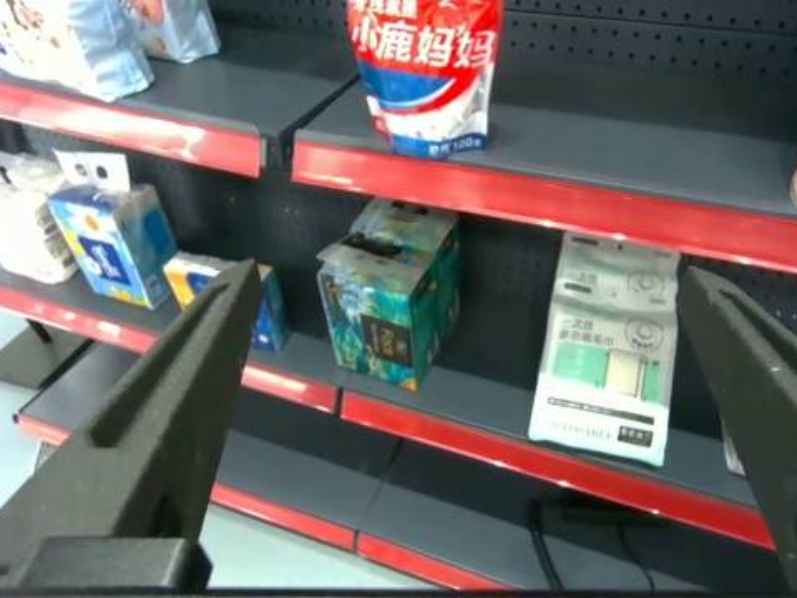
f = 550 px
Q: Before I do anything, I need to know how wide the teal box at (110, 221) is. Report lengths in cm.
A: 15.4 cm.
Q: What distance is the white pack at (605, 381) from the camera at? Report lengths in cm.
A: 70.2 cm.
Q: What's the camera's distance to the teal box at (110, 221)? Report lengths in cm.
A: 76.7 cm.
